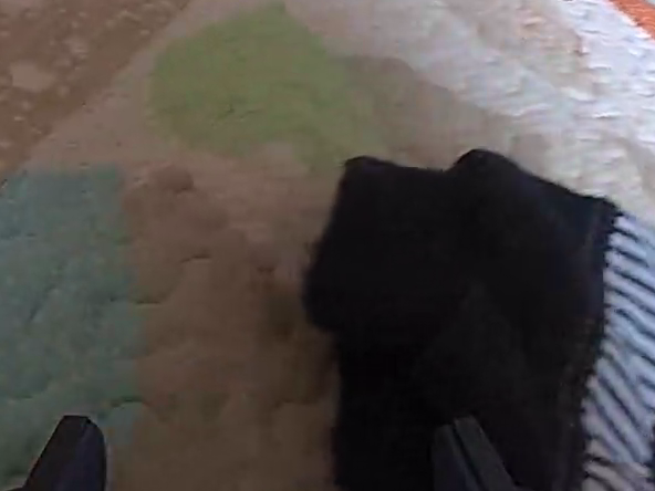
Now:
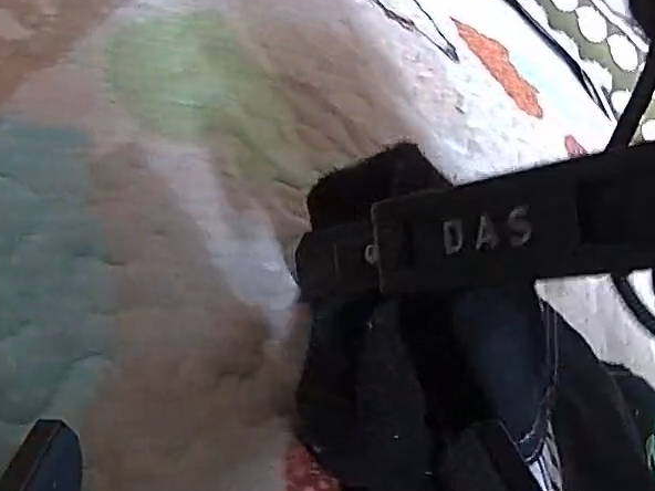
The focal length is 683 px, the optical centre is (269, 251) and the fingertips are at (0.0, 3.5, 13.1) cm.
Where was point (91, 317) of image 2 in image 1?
[120, 363]
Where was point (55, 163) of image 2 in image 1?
[84, 208]
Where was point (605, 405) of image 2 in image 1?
out of view
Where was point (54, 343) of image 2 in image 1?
[81, 395]
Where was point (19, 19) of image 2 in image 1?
[46, 66]
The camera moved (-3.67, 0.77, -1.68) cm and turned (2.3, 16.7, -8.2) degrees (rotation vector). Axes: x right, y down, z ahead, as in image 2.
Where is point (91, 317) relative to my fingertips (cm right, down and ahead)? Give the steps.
Same point in image 1: (120, 363)
Lens distortion: small
Without the rotation = (120, 363) rotated by (-2.3, -16.7, 8.2) degrees = (-131, 366)
Disparity in x = -131 − 91 = -222 px
Pixels from centre = -131 − 269 = -400 px
Depth = (focal length × move right − pixels from centre × move ahead) ÷ disparity = (683 × (-3.67) − (-400) × (-1.68)) ÷ (-222) = (-2506.61 − 672) ÷ (-222) = -3178.61 ÷ (-222) = 14.3 cm
Right of the camera = (x − centre x) × depth ÷ focal length = (91 − 269) × 14.3 ÷ 683 = -3.7 cm
Down from the camera = (y − centre y) × depth ÷ focal length = (317 − 251) × 14.3 ÷ 683 = 1.4 cm
From the fingertips = (right, down, depth) − fingertips = (-3.7, 1.4, 14.3) − (0.0, 3.5, 13.1) = (-3.7, -2.1, 1.2) cm
Would the fingertips close on that exact spot? no
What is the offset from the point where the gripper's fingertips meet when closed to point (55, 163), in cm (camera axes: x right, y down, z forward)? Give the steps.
Same point in image 1: (84, 208)
Lens distortion: small
Without the rotation = (84, 208) rotated by (-2.3, -16.7, 8.2) degrees = (-146, 187)
Disparity in x = -146 − 55 = -201 px
Pixels from centre = -146 − 269 = -415 px
Depth = (focal length × move right − pixels from centre × move ahead) ÷ disparity = (683 × (-3.67) − (-415) × (-1.68)) ÷ (-201) = (-2506.61 − 697.2) ÷ (-201) = -3203.81 ÷ (-201) = 15.9 cm
Right of the camera ≈ -5.2 cm
Down from the camera ≈ -2.2 cm
From the fingertips = (right, down, depth) − fingertips = (-5.2, -2.2, 15.9) − (0.0, 3.5, 13.1) = (-5.2, -5.7, 2.8) cm
Would the fingertips close on that exact spot? no
